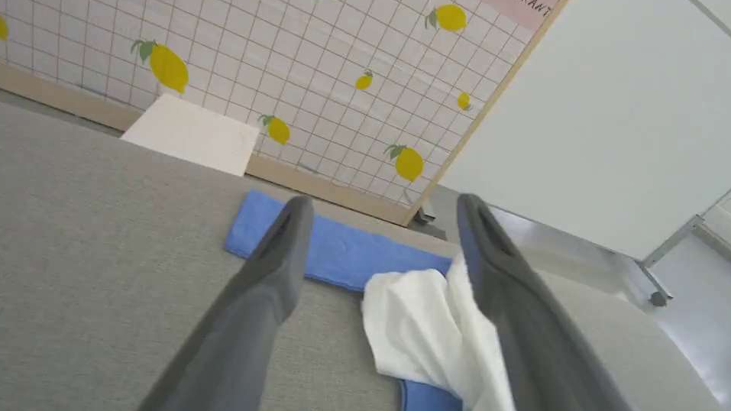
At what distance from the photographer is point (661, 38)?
1011mm

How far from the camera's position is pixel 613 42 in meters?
1.009

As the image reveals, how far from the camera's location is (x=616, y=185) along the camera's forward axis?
134.2 centimetres

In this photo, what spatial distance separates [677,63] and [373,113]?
95.7 cm

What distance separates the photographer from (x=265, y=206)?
379 mm

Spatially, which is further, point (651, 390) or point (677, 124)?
point (677, 124)

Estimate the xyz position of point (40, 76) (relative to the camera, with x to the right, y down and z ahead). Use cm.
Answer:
(-70.7, -28.1, 78.1)

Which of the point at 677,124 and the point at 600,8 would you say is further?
the point at 677,124

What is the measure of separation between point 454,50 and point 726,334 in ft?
6.416

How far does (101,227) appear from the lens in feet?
0.923

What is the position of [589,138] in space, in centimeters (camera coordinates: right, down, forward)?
(73.6, -22.1, 120.7)

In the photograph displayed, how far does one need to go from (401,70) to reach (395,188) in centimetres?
32.8

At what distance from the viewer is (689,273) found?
80.21 inches

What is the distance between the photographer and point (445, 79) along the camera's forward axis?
2.746 ft

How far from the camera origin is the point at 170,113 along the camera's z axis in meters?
0.789

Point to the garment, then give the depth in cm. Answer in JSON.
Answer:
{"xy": [418, 316], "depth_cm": 34.1}

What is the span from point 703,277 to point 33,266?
2.879m

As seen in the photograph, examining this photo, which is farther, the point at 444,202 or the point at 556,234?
the point at 556,234
